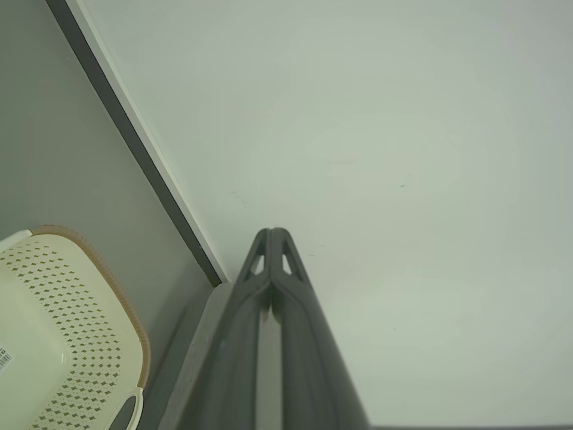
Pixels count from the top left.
Question: need distance the surface at 489,226 to the surface at 487,71
Answer in millimeters.
Answer: 360

Question: distance from camera to the surface at 203,79 in millimeters?
Answer: 576

Question: How far away does the surface at 440,283 sit from the point where this was shot in millimeters?
Answer: 828

Question: Can you estimate how far the surface at 506,365 is from the surface at 295,175 in millimeters?
Answer: 1044

Question: whats closer to the camera the surface at 489,226 or the surface at 487,71
Answer: surface at 487,71

Question: Can you tell how far the surface at 170,298 is from the camera in millimeters?
Answer: 735

